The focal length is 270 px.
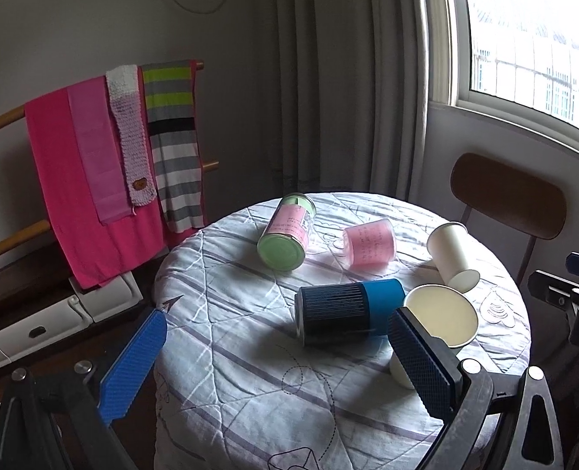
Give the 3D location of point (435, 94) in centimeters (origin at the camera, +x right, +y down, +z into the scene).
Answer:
(53.7, -50.3, 76.6)

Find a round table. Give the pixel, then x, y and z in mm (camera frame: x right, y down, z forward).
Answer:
(264,416), at (-20, 159, 196)

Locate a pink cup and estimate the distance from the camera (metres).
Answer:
[370,246], 0.354 metres

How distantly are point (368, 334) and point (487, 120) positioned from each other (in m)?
0.874

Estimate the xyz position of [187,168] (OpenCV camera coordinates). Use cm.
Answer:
(-40.9, -27.1, 100.2)

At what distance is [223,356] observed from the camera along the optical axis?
250 mm

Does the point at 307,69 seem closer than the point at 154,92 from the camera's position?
No

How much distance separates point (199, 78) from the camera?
1116 millimetres

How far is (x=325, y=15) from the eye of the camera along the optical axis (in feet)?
2.710

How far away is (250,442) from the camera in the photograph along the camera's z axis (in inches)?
6.81

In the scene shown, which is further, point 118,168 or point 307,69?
point 307,69

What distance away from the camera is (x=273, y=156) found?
4.710 feet

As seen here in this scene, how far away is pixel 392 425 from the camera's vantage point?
17.9 cm

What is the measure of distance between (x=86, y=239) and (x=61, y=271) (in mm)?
211

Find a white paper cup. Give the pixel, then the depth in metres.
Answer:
[442, 320], 0.199 metres

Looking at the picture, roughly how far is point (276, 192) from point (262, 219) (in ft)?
3.515

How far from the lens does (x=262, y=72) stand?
123.6cm

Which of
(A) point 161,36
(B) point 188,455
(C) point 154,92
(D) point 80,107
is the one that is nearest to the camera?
(B) point 188,455

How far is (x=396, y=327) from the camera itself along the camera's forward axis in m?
0.101

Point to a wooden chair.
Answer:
(507, 203)

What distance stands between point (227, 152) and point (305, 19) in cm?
78.6
